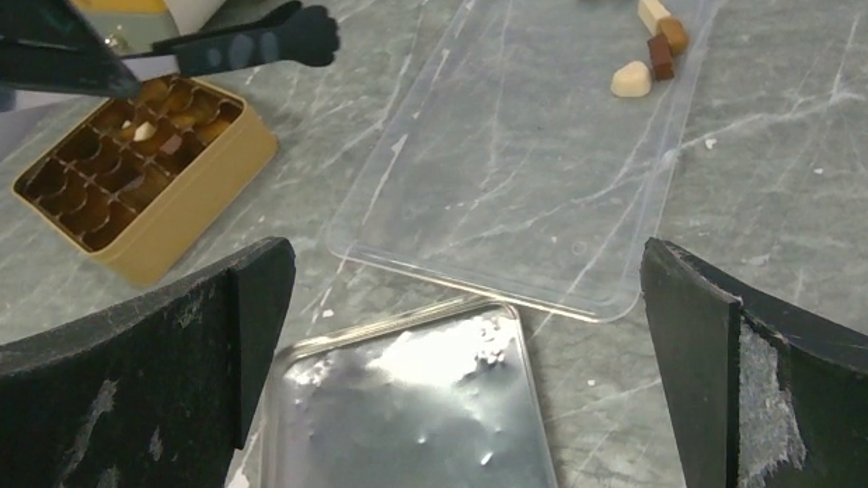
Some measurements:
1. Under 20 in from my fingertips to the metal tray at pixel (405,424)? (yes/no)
yes
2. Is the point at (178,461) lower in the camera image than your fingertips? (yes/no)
yes
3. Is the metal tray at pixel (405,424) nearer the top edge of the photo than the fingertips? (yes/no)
no
